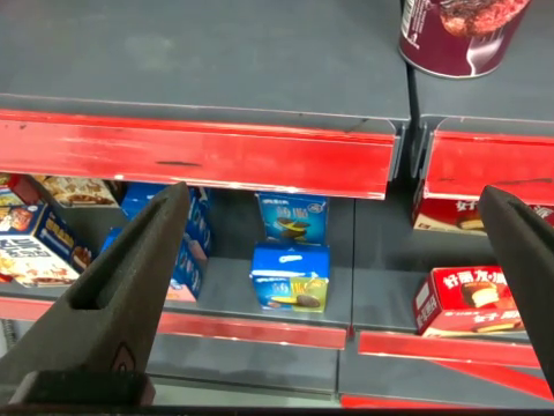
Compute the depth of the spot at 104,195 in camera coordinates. roughly 69.6 centimetres
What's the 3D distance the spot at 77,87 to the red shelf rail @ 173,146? roughly 7.3 centimetres
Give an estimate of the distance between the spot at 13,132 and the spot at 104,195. roughly 47.6 centimetres
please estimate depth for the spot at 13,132 roughly 24.3 centimetres
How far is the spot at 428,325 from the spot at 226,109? roughly 42.2 centimetres
